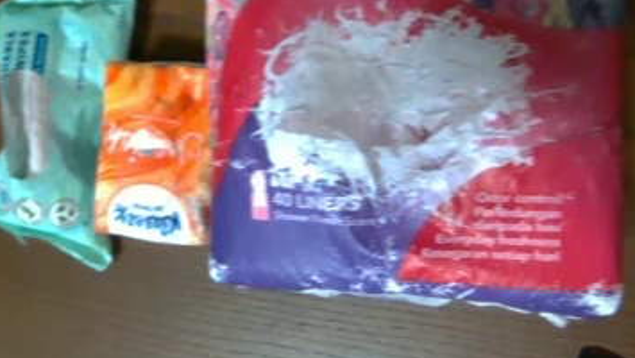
### Between the point at (70, 237) and the point at (270, 120), which is further from where the shot was taken?
Options: the point at (70, 237) | the point at (270, 120)
the point at (70, 237)

### distance camera the point at (81, 136)
Options: 0.243 m | 0.054 m | 0.514 m | 0.115 m
0.243 m

### Let me know the depth of the point at (376, 326).
Options: 0.242 m | 0.428 m
0.242 m

### the depth at the point at (619, 213)?
Options: 0.312 m | 0.175 m | 0.055 m | 0.099 m
0.175 m

### Find the distance between the point at (587, 265) and the camera.
Options: 0.172 m | 0.376 m
0.172 m

### What's the distance between the point at (70, 237) and the point at (81, 136)?
Options: 0.091 m | 0.046 m
0.046 m

